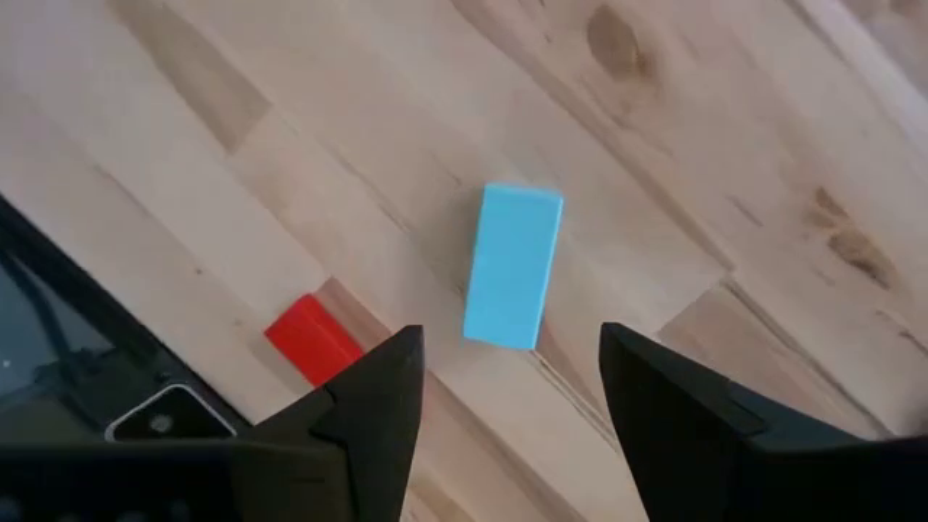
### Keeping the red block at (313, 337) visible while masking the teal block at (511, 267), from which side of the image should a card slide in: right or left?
right

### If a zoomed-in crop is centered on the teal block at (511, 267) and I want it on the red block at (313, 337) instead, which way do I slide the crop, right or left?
left

